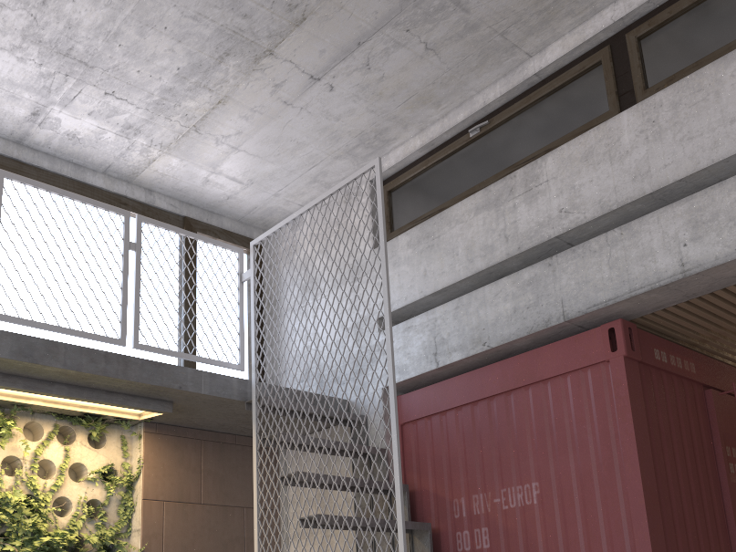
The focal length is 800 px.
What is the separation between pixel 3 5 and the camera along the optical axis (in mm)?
4947

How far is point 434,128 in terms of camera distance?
619 cm

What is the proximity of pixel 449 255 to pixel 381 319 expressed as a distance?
79cm

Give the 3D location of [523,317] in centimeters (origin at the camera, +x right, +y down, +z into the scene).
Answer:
(98, 26, 508)

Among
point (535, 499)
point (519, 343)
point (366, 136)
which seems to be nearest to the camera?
point (535, 499)

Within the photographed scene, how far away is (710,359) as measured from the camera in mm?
5413

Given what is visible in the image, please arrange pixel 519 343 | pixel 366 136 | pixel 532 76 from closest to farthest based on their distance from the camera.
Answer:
pixel 519 343
pixel 532 76
pixel 366 136

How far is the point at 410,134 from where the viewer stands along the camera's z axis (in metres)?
6.32

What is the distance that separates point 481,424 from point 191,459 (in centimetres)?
223

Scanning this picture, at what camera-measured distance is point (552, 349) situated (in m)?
4.97

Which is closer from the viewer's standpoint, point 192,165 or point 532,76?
point 532,76

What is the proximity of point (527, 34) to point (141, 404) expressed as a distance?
3.44m

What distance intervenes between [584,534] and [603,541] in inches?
5.3

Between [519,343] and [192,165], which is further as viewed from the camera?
[192,165]

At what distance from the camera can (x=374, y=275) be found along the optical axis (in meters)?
6.28

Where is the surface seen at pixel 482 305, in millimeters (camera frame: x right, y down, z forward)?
(762, 198, 5360)

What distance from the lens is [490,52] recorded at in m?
5.56

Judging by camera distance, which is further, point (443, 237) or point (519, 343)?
point (443, 237)

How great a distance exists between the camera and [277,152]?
6434 mm

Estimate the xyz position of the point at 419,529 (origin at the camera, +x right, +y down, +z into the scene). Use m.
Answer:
(0.35, 1.67, 5.11)

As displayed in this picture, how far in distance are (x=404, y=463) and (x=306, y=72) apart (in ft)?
9.05

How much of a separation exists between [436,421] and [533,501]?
100 cm

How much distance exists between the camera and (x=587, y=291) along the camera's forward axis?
4.78m
